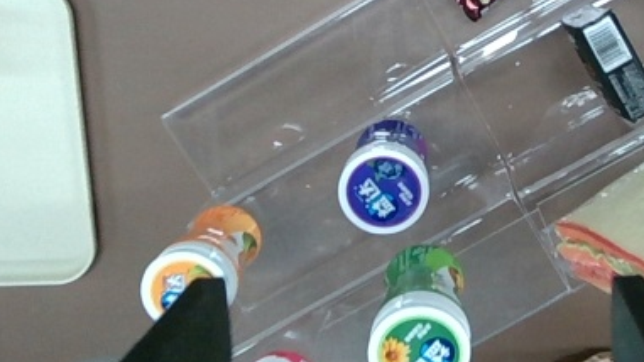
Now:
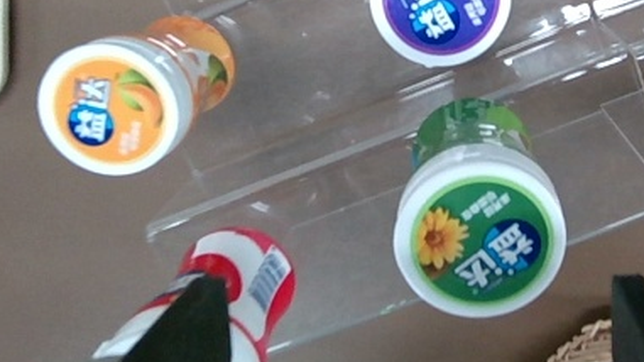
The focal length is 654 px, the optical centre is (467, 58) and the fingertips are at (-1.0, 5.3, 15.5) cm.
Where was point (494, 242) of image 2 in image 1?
[426, 353]
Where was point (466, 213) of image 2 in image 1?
[407, 338]
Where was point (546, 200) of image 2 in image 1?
[453, 324]
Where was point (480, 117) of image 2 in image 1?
[421, 262]
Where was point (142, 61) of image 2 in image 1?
[202, 259]
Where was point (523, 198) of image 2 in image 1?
[438, 325]
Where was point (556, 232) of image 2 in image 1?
[462, 341]
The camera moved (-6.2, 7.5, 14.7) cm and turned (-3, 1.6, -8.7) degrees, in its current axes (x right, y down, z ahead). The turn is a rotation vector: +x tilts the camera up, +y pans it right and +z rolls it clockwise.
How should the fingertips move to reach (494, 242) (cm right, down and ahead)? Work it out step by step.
Match in image 1: (426, 353)
Lens distortion: small
With the camera's turn undone = (426, 353) rotated by (3, -1.6, 8.7) degrees = (368, 303)
Parallax in x = 368 - 494 = -126 px
Pixels from centre = 368 - 467 = -99 px
Depth = (focal length * move right - pixels from centre * move ahead) / parallax = (654 * (-6.2) - (-99) * 14.7) / (-126) = (-4054.8 - (-1455.3)) / (-126) = -2599.5 / (-126) = 20.6 cm
Right of the camera = (x - centre x) * depth / focal length = (494 - 467) * 20.6 / 654 = 0.9 cm
Down from the camera = (y - centre y) * depth / focal length = (242 - 58) * 20.6 / 654 = 5.8 cm
Offset = (right, down, depth) - fingertips = (0.9, 5.8, 20.6) - (-1.0, 5.3, 15.5) = (1.9, 0.5, 5.1) cm
Between the fingers? no
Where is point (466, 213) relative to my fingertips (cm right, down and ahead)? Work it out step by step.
Match in image 1: (407, 338)
Lens distortion: small
With the camera's turn undone = (407, 338) rotated by (3, -1.6, 8.7) degrees = (352, 286)
Parallax in x = 352 - 466 = -114 px
Pixels from centre = 352 - 467 = -115 px
Depth = (focal length * move right - pixels from centre * move ahead) / parallax = (654 * (-6.2) - (-115) * 14.7) / (-114) = (-4054.8 - (-1690.5)) / (-114) = -2364.3 / (-114) = 20.7 cm
Right of the camera = (x - centre x) * depth / focal length = (466 - 467) * 20.7 / 654 = 0.0 cm
Down from the camera = (y - centre y) * depth / focal length = (213 - 58) * 20.7 / 654 = 4.9 cm
Offset = (right, down, depth) - fingertips = (0.0, 4.9, 20.7) - (-1.0, 5.3, 15.5) = (1.0, -0.4, 5.2) cm
Between the fingers? no
